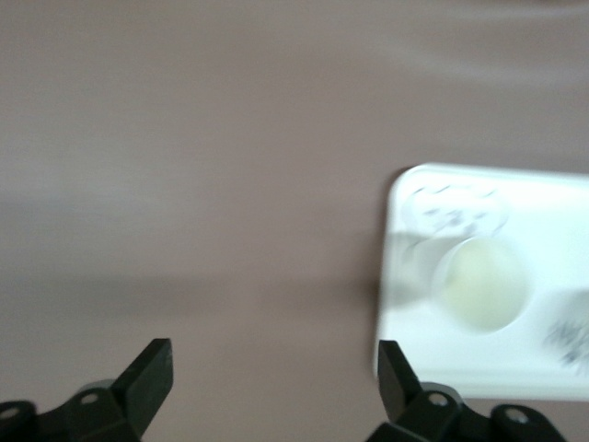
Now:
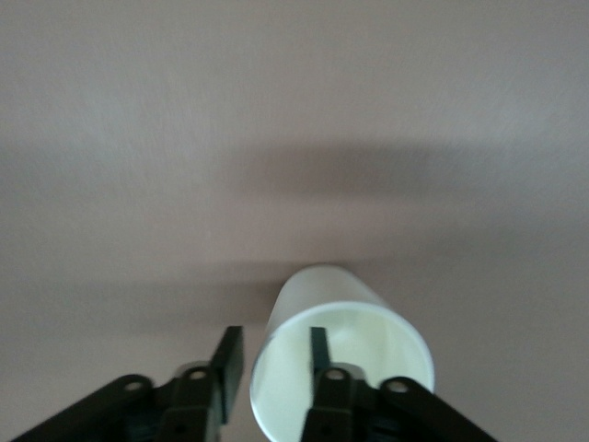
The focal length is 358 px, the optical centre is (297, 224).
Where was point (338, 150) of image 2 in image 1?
[59, 265]
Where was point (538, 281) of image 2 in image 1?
[212, 358]
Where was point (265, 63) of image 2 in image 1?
[9, 211]
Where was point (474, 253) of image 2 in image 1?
[161, 336]
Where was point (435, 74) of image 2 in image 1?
[123, 218]
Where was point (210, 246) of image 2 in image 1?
out of view
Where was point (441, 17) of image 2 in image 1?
[124, 185]
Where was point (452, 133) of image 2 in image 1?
[137, 256]
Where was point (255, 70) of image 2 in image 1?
[2, 215]
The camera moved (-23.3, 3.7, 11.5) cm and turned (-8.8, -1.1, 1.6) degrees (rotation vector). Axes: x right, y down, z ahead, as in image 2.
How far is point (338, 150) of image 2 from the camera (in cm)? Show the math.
In image 1: (59, 265)
Lens distortion: small
Corrected for the turn = (59, 265) rotated by (8.8, 1.1, -1.6) degrees = (71, 216)
Parallax in x = 71 - 338 = -267 px
Pixels from centre = 71 - 297 = -226 px
Depth = (focal length · move right - pixels from centre · move ahead) / parallax = (358 · (-23.3) - (-226) · 11.5) / (-267) = (-8341.4 - (-2599)) / (-267) = -5742.4 / (-267) = 21.5 cm
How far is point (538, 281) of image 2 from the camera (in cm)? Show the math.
In image 1: (212, 358)
Lens distortion: small
Corrected for the turn = (212, 358) rotated by (8.8, 1.1, -1.6) degrees = (226, 300)
Parallax in x = 226 - 538 = -312 px
Pixels from centre = 226 - 297 = -71 px
Depth = (focal length · move right - pixels from centre · move ahead) / parallax = (358 · (-23.3) - (-71) · 11.5) / (-312) = (-8341.4 - (-816.5)) / (-312) = -7524.9 / (-312) = 24.1 cm
